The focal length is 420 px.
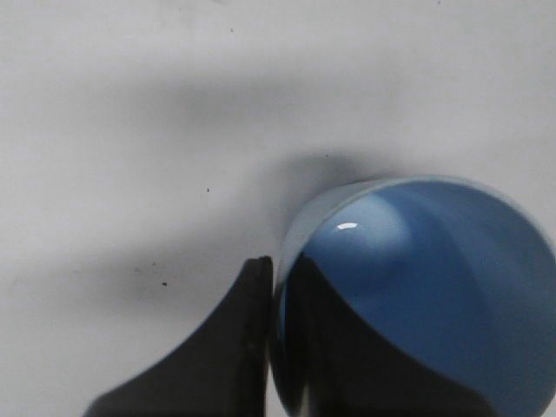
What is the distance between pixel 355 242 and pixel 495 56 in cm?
10.4

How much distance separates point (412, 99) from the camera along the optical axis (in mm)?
186

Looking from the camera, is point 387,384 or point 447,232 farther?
point 447,232

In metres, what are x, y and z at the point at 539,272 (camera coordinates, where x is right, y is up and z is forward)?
(0.081, -0.026, 0.133)

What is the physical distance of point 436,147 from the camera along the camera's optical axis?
0.625ft

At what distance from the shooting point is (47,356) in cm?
16.8

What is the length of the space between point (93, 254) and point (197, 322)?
0.050 meters

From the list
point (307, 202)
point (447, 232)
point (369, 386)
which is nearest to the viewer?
point (369, 386)

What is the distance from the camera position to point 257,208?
0.584 feet

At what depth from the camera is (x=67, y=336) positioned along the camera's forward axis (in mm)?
169

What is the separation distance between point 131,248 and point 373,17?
13.6 cm

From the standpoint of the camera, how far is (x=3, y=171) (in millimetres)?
158

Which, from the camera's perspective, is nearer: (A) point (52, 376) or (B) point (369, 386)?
(B) point (369, 386)

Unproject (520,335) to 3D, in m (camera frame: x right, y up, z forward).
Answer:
(0.075, -0.045, 0.133)

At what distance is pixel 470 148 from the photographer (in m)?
0.194

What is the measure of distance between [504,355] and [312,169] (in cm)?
9.5

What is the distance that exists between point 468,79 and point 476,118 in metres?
0.018

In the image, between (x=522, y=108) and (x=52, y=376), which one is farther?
(x=522, y=108)

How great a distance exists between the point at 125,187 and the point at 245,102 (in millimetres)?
58

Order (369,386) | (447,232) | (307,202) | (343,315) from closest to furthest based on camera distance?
(369,386)
(343,315)
(447,232)
(307,202)

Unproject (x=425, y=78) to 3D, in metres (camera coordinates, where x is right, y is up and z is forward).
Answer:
(0.064, 0.048, 0.186)

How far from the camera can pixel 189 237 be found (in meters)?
0.174

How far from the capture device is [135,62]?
0.533ft
